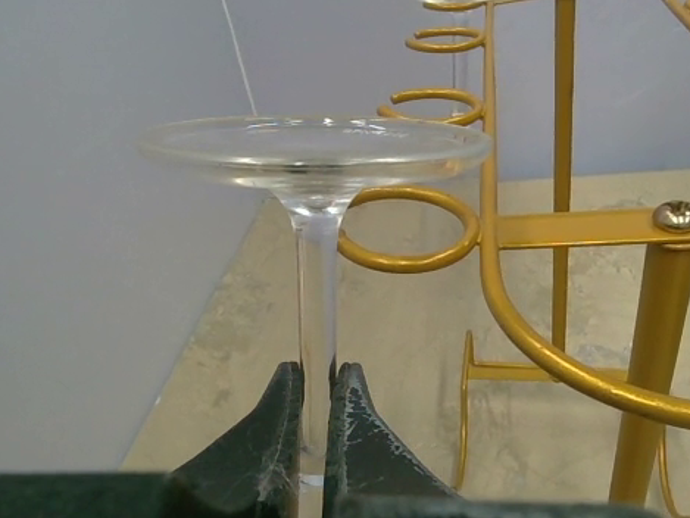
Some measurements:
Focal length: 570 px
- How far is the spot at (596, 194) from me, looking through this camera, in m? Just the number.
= 0.748
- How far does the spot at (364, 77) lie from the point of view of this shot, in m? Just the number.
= 0.819
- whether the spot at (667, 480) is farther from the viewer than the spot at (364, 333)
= no
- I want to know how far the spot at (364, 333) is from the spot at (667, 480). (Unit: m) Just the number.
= 0.306
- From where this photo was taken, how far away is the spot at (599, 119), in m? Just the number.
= 0.786
